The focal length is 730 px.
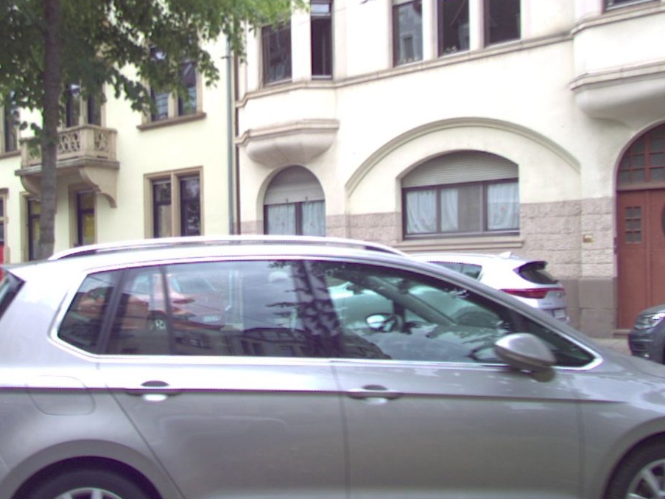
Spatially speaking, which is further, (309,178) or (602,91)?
(309,178)

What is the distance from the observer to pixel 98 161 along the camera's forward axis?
2028 centimetres

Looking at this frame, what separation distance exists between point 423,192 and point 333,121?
249 cm

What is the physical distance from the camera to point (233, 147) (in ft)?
61.3

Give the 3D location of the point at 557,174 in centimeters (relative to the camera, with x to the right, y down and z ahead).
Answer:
(407, -135, 1464)

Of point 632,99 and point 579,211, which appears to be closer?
point 632,99

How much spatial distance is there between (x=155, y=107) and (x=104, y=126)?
15.5 m

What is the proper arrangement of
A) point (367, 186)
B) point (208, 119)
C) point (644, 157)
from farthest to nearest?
point (208, 119) > point (367, 186) > point (644, 157)

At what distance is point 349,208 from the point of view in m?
16.9

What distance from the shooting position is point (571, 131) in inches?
563

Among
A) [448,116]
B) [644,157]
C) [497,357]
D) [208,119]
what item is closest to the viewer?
[497,357]

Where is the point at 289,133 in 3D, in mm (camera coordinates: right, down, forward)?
(-1022, -2570, 16858)

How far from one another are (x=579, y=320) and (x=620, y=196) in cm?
1137

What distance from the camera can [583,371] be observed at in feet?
11.6

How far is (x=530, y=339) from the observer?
338 centimetres

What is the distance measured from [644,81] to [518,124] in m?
2.28

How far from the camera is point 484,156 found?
15.7 meters

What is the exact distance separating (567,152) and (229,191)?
26.2ft

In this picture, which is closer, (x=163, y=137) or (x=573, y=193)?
(x=573, y=193)

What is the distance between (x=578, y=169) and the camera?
1443 centimetres

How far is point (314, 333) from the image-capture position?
3.24m

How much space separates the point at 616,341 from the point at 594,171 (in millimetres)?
11119

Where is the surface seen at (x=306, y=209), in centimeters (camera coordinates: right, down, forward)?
(-66, -92, 1781)
